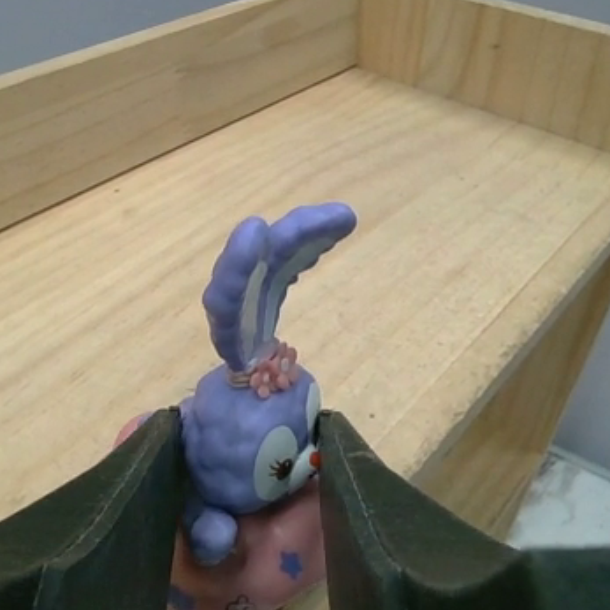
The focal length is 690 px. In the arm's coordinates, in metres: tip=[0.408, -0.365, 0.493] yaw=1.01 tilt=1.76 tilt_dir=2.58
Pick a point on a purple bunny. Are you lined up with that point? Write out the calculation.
Purple bunny: at (248, 421)
Where the gripper would land if it went straight down: (249, 427)
Gap right in the picture ≈ 0.001 m
Gap up in the picture ≈ -0.010 m
Picture right, in the arm's axes = (cos(yaw), sin(yaw)) = (cos(1.01), sin(1.01)) = (0.532, 0.847)
Picture up, in the arm's axes = (-sin(yaw), cos(yaw)) = (-0.847, 0.532)
Move = gap right * picture right + gap up * picture up = 0.001 * (0.532, 0.847) + (-0.010) * (-0.847, 0.532) = (0.009, -0.004) m
New position = tip + move = (0.408, -0.365) + (0.009, -0.004) = (0.417, -0.369) m
Distance to move = sqrt(0.009^2 + (-0.004)^2) = 0.010 m
Lined up (within 0.02 m)? 0.010 < 0.02, so yes
